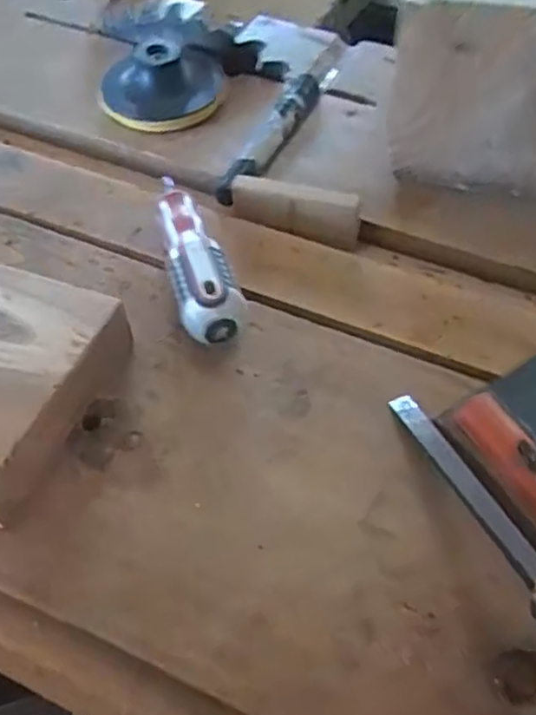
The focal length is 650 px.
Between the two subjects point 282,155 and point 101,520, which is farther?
point 282,155

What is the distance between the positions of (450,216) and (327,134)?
111mm

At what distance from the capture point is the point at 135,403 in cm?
34.5

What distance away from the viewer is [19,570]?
283mm

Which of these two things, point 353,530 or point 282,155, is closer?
point 353,530

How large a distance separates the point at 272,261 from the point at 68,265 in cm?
12.4

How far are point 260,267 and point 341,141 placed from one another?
0.141 metres

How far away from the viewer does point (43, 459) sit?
0.308m

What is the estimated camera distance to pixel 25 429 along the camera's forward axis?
0.295 meters

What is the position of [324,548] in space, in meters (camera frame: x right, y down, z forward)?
(0.026, 0.089, 0.288)

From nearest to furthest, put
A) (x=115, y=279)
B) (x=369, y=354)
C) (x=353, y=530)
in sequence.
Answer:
(x=353, y=530), (x=369, y=354), (x=115, y=279)

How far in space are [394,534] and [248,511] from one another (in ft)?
0.229

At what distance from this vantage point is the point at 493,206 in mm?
432

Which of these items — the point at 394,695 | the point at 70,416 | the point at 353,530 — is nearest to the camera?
the point at 394,695

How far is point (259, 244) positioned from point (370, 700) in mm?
270

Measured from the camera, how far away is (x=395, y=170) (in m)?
0.441

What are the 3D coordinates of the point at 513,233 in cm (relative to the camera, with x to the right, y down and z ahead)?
(15.2, -7.4, 41.6)

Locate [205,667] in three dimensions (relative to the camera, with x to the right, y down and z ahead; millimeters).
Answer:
(-27, 130, 255)

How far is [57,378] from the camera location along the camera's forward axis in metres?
0.313

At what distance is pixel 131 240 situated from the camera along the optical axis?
425 millimetres

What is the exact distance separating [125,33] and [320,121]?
0.189 meters

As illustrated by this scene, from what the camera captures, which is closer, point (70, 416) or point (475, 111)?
point (70, 416)

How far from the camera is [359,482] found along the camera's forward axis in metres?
0.309
